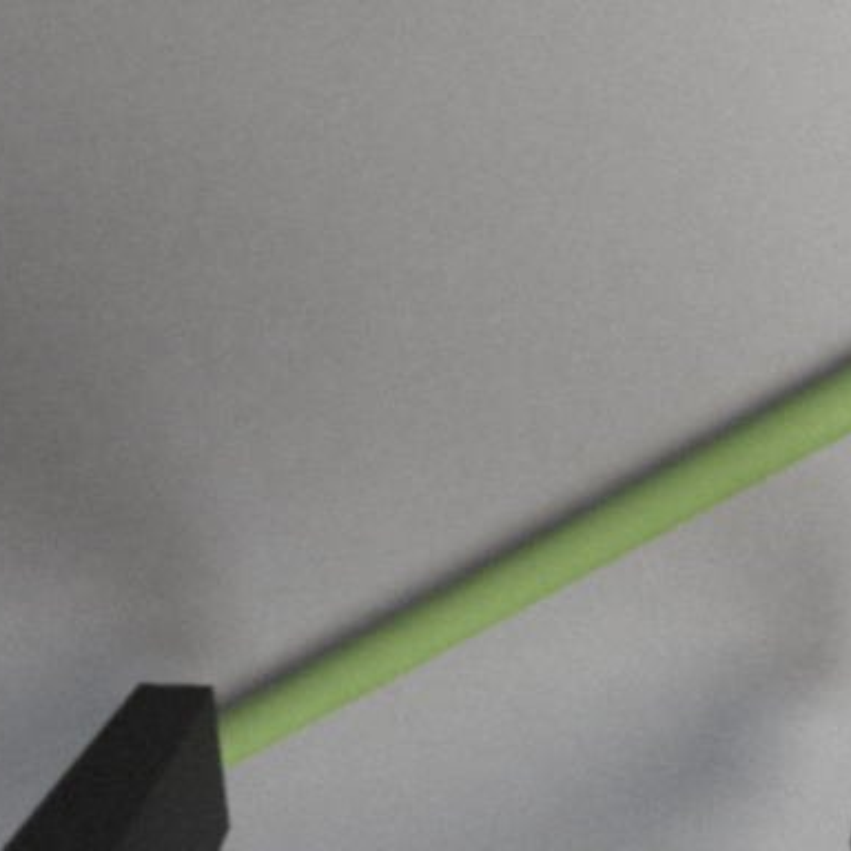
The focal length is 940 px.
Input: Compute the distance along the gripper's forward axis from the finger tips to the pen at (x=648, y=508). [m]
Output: 0.015 m.
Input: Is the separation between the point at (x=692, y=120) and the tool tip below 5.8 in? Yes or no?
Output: Yes.
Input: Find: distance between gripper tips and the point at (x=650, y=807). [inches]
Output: 1.4 in.
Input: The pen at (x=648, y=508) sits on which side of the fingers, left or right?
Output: Right.
